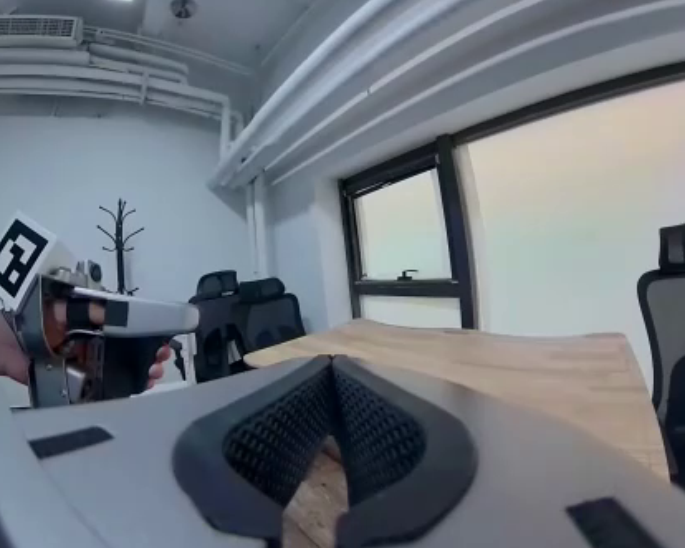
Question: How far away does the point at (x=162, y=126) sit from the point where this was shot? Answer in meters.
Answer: 1.84

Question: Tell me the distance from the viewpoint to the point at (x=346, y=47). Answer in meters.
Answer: 0.78

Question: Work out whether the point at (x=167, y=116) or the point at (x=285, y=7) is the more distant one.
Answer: point at (x=167, y=116)

